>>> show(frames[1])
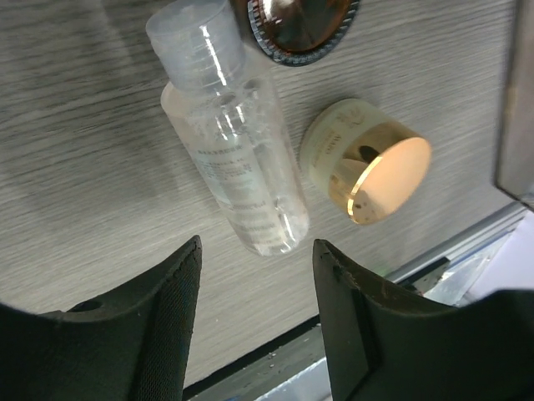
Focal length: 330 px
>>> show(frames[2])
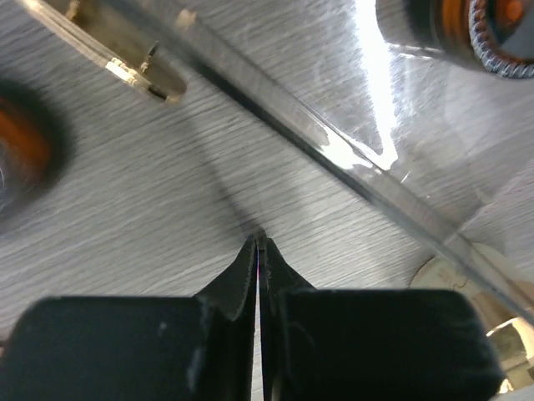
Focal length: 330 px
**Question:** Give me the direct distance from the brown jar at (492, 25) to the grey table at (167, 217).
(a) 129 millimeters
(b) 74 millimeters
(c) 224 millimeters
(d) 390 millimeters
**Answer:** a

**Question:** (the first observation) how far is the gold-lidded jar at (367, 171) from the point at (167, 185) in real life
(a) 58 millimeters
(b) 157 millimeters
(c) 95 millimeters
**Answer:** c

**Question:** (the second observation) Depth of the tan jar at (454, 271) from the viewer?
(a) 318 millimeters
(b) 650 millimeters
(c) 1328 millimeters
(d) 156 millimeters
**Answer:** d

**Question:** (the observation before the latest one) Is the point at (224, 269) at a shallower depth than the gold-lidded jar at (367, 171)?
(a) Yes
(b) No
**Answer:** b

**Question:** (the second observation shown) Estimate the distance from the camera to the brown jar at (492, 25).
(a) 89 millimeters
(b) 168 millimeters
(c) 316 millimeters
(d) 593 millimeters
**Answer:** a

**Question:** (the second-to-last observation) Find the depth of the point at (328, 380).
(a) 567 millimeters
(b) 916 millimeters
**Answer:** a

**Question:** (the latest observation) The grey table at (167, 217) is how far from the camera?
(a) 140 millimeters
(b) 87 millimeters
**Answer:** a

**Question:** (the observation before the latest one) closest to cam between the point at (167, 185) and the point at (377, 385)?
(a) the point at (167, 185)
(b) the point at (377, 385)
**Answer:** b

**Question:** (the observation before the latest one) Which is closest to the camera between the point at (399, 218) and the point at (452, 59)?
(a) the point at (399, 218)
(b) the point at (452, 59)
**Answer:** b

